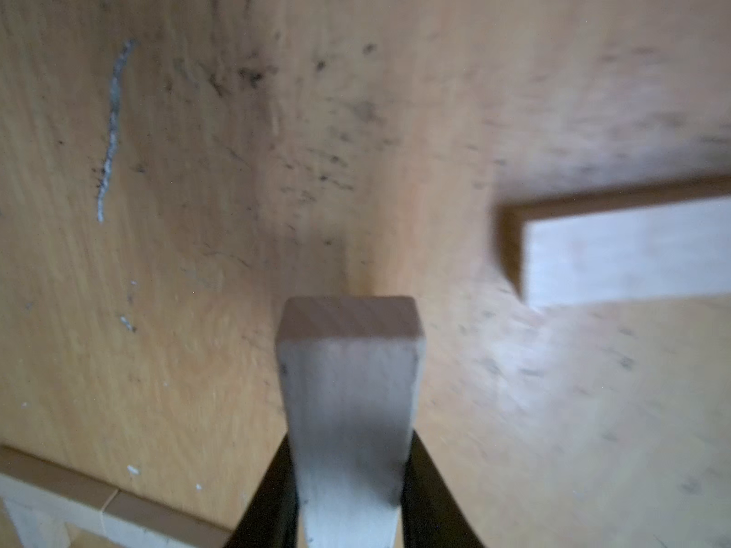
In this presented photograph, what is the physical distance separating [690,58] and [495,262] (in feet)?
0.199

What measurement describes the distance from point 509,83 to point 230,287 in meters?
0.111

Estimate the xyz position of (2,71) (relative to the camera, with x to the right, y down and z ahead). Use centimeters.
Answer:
(-12.7, -6.6, 9.7)

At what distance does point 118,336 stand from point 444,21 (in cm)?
17.3

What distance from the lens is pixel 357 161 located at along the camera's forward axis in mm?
95

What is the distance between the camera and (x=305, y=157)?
9.6cm

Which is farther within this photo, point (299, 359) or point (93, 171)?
point (93, 171)

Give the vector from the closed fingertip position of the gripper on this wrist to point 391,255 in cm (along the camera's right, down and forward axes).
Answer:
(1.6, -5.6, 1.0)

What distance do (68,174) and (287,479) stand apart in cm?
13.0

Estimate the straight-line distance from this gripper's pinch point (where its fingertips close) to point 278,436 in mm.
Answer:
68

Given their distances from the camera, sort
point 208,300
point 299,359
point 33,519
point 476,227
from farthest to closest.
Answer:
point 33,519 > point 208,300 > point 476,227 > point 299,359

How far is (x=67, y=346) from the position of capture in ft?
0.473

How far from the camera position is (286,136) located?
95 mm

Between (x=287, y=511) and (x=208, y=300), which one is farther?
(x=208, y=300)

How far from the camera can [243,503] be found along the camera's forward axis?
17.4 cm

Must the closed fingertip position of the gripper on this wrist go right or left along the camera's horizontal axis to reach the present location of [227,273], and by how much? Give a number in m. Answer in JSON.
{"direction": "left", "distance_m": 0.047}

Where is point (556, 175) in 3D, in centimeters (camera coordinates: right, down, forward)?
(5.3, -2.6, 9.0)

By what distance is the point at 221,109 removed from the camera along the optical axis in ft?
0.307

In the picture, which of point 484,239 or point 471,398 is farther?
point 471,398

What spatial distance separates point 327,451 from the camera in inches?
2.84

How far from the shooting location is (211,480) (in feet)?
0.555

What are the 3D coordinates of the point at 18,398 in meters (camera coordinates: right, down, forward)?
(-0.207, 0.069, 0.166)

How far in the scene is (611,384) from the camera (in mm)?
114

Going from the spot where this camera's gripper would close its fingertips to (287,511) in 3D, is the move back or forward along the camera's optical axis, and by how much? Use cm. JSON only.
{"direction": "back", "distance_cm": 2.3}

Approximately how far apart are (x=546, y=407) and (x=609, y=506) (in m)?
0.057

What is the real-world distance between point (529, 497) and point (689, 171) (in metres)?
0.129

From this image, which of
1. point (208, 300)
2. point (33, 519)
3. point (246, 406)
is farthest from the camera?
point (33, 519)
